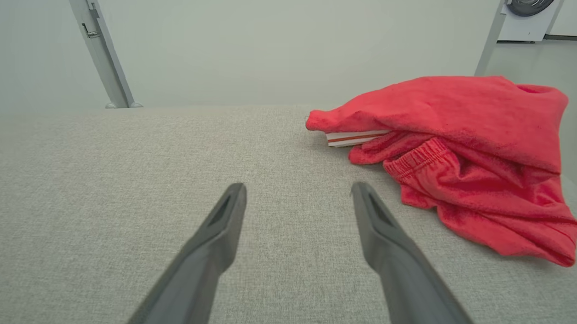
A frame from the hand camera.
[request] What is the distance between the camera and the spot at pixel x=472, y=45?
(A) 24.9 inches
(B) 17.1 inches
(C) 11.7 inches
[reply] A
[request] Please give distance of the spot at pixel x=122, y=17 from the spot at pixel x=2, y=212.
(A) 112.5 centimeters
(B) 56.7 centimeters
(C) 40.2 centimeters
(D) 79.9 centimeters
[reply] B
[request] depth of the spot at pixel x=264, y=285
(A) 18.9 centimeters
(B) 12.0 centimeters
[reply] A
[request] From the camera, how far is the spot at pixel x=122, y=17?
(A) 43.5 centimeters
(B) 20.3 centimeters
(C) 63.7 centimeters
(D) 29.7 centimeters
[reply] C
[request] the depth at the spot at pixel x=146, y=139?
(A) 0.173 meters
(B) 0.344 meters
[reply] B
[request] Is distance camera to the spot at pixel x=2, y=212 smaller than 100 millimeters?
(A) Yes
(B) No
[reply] B
